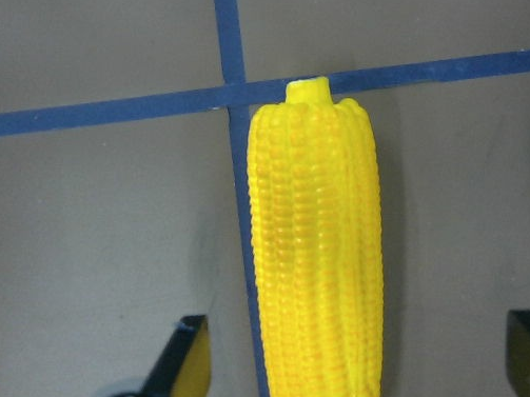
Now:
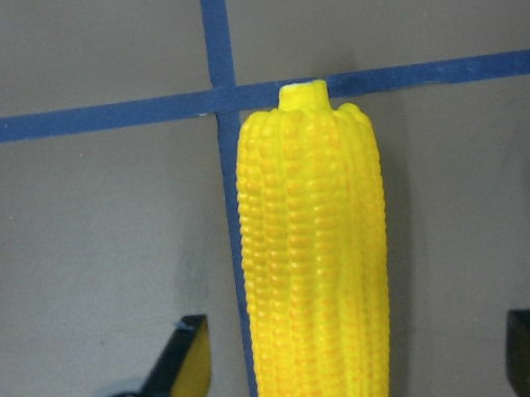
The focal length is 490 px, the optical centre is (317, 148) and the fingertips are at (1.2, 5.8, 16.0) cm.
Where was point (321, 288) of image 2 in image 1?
[323, 261]
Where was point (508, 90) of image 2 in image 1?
[493, 88]
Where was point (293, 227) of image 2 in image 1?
[298, 207]
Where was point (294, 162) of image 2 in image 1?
[300, 149]
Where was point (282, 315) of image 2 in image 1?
[288, 285]
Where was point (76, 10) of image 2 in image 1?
[102, 12]
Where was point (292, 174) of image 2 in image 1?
[298, 159]
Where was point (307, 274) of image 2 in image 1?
[310, 248]
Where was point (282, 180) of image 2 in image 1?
[289, 165]
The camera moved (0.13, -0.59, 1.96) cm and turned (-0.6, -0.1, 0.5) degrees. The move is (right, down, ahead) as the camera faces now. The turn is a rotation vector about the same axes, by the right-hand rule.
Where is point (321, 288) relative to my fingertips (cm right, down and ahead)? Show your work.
Match in image 1: (323, 261)
Lens distortion: small
Without the rotation = (323, 261) rotated by (0.6, 0.1, -0.5) degrees = (325, 256)
Shift in y = 256 - 288 = -32 px
Pixels from centre = 256 - 148 = 108 px
Depth = (focal length * move down - pixels from centre * move ahead) / shift = (490 * (-0.59) - 108 * 1.96) / (-32) = (-289.1 - 211.68) / (-32) = -500.78 / (-32) = 15.6 cm
Right of the camera = (x - centre x) * depth / focal length = (321 - 317) * 15.6 / 490 = 0.1 cm
Down from the camera = (y - centre y) * depth / focal length = (288 - 148) * 15.6 / 490 = 4.5 cm
Offset = (right, down, depth) - fingertips = (0.1, 4.5, 15.6) - (1.2, 5.8, 16.0) = (-1.1, -1.3, -0.4) cm
Between the fingers? maybe
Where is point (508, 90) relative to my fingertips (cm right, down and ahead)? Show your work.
Match in image 1: (493, 88)
Lens distortion: small
Without the rotation = (493, 88) rotated by (0.6, 0.1, -0.5) degrees = (494, 81)
Shift in x = 494 - 508 = -14 px
Pixels from centre = 494 - 317 = 177 px
Depth = (focal length * move right - pixels from centre * move ahead) / shift = (490 * 0.13 - 177 * 1.96) / (-14) = (63.7 - 346.92) / (-14) = -283.22 / (-14) = 20.2 cm
Right of the camera = (x - centre x) * depth / focal length = (508 - 317) * 20.2 / 490 = 7.9 cm
Down from the camera = (y - centre y) * depth / focal length = (90 - 148) * 20.2 / 490 = -2.4 cm
Offset = (right, down, depth) - fingertips = (7.9, -2.4, 20.2) - (1.2, 5.8, 16.0) = (6.7, -8.2, 4.2) cm
Between the fingers? no
